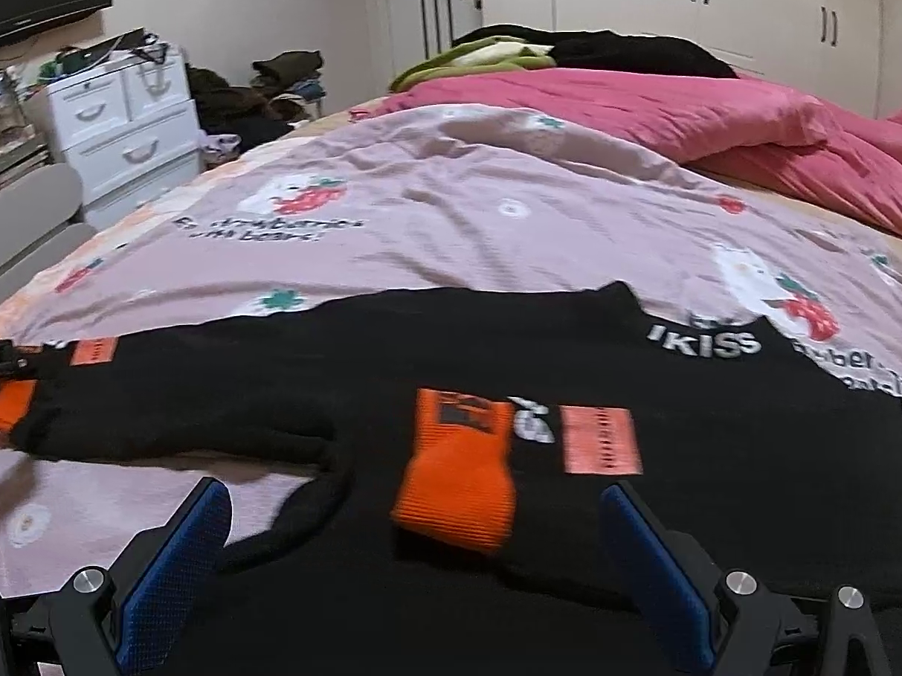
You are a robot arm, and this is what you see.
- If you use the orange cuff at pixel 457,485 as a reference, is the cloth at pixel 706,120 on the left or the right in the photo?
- right
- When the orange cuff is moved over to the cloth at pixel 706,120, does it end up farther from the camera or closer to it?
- farther
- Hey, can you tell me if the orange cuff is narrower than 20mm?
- no
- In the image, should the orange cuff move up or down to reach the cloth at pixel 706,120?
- up
